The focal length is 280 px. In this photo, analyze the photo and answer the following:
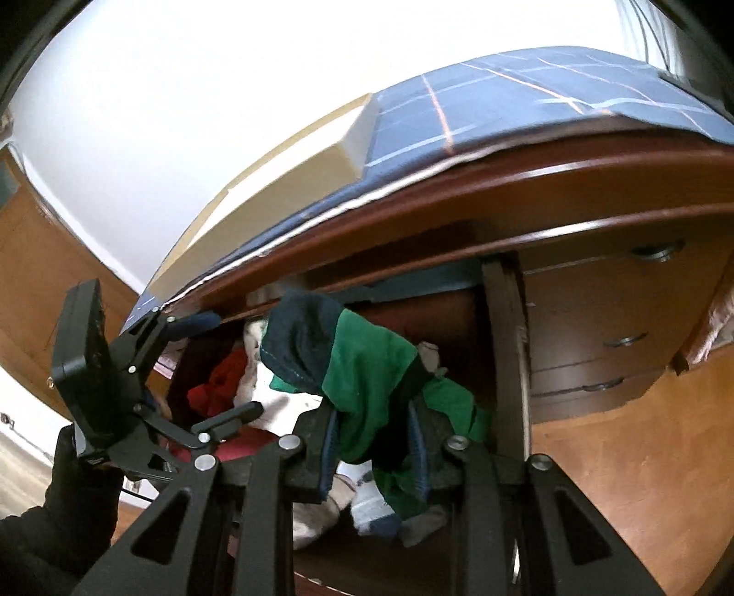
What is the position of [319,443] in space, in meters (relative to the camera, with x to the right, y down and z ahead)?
(-0.015, 0.038, 0.077)

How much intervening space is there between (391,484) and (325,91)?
0.727m

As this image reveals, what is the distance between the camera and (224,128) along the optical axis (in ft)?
1.921

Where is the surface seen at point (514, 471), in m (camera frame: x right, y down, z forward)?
(0.042, 0.045, 0.064)

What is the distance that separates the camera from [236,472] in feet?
0.214

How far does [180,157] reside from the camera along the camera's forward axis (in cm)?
65.8

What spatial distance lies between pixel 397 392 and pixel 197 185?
1.005 meters

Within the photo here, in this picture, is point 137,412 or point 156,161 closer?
point 137,412

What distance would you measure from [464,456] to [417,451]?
0.049 ft

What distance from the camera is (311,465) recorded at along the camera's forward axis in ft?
0.228

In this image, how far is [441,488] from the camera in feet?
0.201

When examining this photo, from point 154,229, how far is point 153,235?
0.043 meters

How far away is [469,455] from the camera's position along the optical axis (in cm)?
6.8

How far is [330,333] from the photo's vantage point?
0.333 ft

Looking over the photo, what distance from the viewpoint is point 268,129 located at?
593mm

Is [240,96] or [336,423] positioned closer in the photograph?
[336,423]

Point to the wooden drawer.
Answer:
(505, 349)

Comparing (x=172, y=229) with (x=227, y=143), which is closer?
(x=227, y=143)
